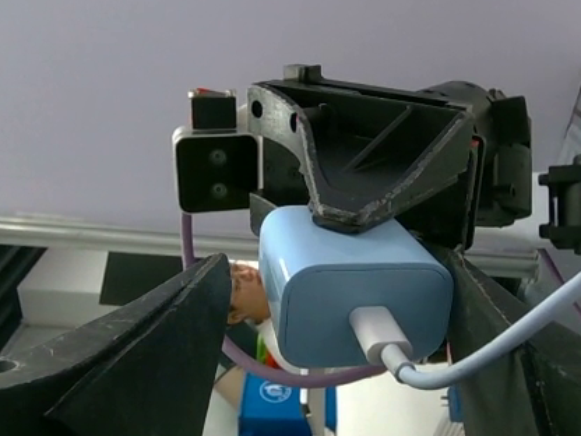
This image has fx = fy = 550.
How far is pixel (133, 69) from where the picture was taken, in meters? 0.74m.
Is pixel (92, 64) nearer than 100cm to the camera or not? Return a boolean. True
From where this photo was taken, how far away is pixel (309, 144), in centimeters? 19cm.
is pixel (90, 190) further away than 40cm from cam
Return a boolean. True
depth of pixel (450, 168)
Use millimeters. 182mm.
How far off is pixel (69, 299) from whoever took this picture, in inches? 157in.
